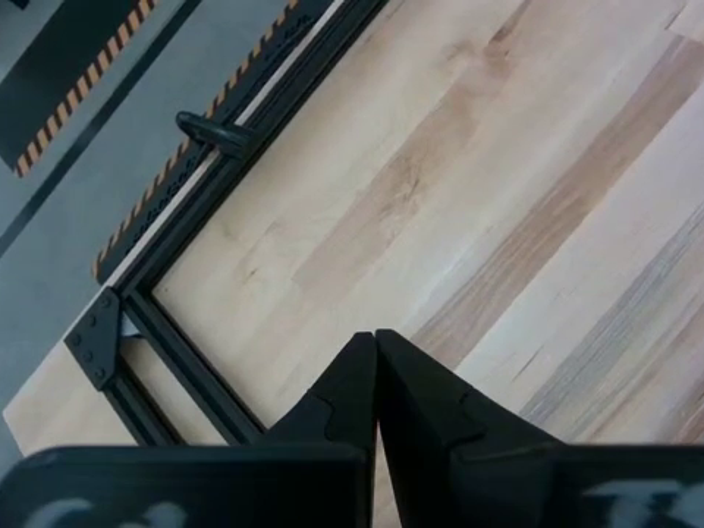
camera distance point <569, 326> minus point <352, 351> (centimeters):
20.0
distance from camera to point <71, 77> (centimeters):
184.3
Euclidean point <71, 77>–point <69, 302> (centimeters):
93.7
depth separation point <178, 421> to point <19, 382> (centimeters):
120.9
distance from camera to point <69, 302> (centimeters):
157.5
